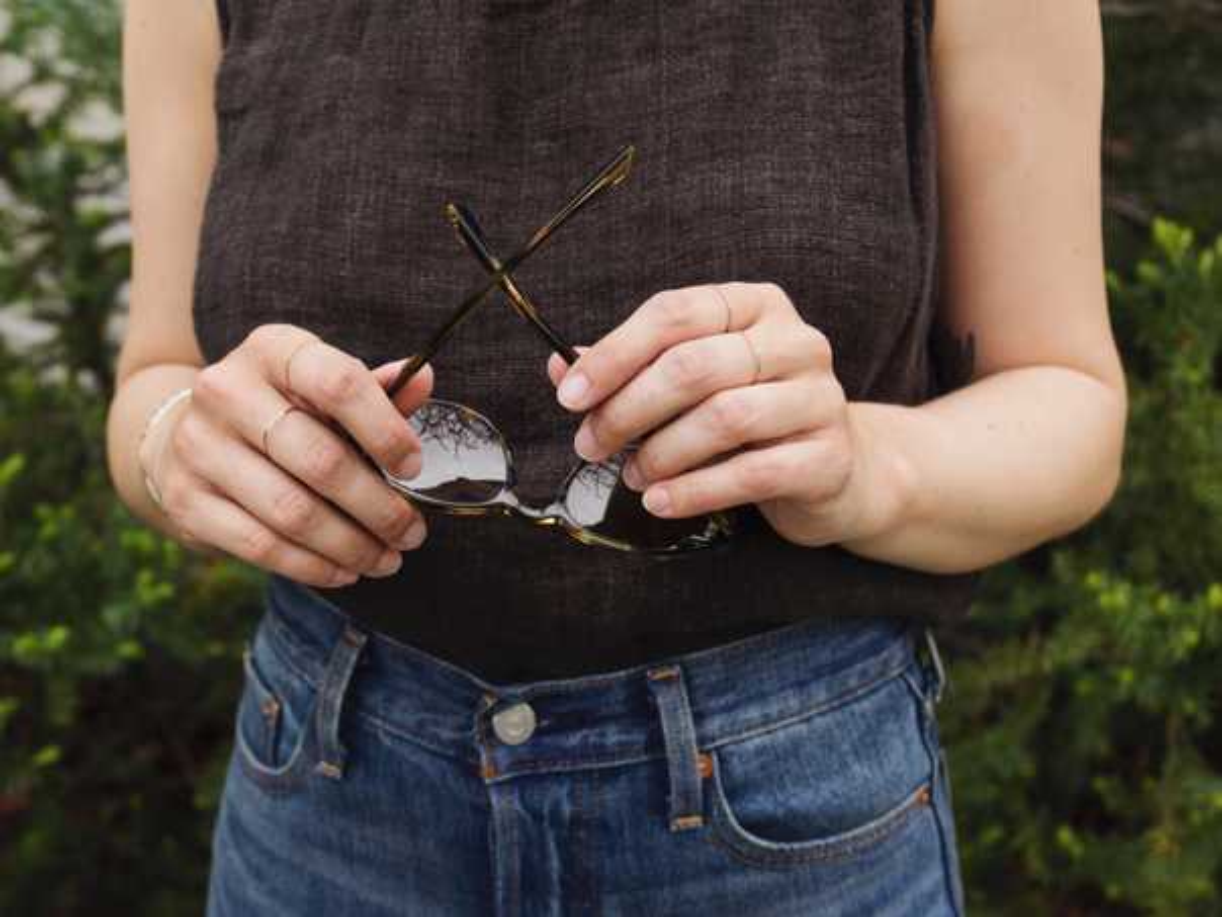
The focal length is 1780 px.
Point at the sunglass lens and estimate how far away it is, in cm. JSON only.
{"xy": [622, 509], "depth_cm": 61.7}
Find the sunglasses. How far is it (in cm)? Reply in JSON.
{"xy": [484, 448], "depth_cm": 62.1}
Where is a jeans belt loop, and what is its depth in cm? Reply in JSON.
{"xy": [678, 747], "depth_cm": 65.3}
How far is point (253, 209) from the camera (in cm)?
68.2
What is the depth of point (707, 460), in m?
0.572
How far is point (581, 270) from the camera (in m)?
0.645
